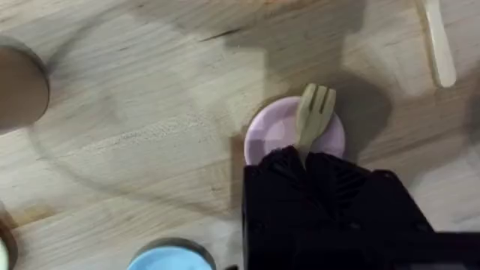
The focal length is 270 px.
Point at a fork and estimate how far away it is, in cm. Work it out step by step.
Position in the image: (314, 112)
Edge pixels: (301, 152), (323, 85)
Apparent size = sqrt((323 - 301)^2 + (152 - 85)^2) = 71 px
True size: about 5.1 cm
Depth = focal length * true size / apparent size = 270 * 5.1 / 71 = 19.4 cm
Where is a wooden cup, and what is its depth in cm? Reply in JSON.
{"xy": [19, 86], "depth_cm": 16.9}
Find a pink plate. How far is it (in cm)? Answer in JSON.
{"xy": [270, 133], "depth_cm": 21.4}
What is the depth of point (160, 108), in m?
0.21
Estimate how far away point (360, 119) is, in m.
0.22
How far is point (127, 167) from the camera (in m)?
0.22
